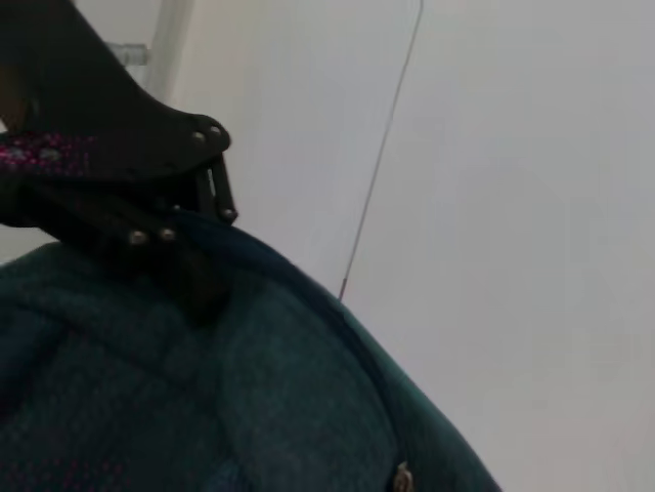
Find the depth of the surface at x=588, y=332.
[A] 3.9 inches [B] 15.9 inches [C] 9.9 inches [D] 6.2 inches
[B] 15.9 inches
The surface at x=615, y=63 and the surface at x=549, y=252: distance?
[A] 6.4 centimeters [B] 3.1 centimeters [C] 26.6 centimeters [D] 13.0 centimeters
[D] 13.0 centimeters
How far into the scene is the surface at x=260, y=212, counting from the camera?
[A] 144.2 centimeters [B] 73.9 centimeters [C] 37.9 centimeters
[B] 73.9 centimeters
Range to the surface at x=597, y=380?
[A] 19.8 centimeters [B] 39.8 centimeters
[B] 39.8 centimeters
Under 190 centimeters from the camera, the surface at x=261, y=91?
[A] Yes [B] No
[A] Yes
